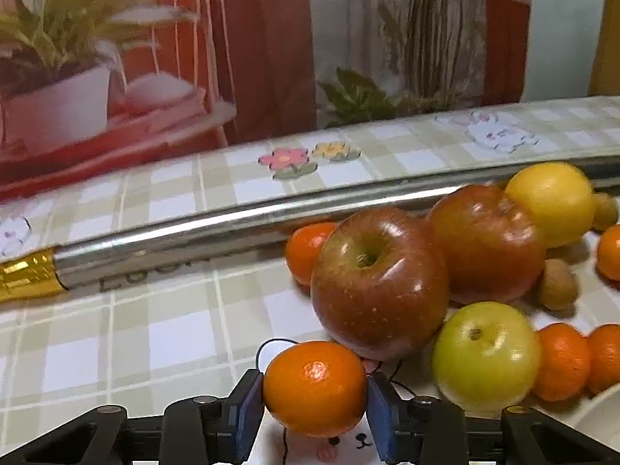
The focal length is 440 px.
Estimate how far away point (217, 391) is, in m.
0.20
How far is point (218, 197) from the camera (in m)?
0.31
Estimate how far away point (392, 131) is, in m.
0.38
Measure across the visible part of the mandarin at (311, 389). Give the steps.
True size ≈ 3.3 cm
Edge pixels: (310, 436), (313, 341)
Apparent size = √((313 - 310)² + (436 - 341)²) = 95 px
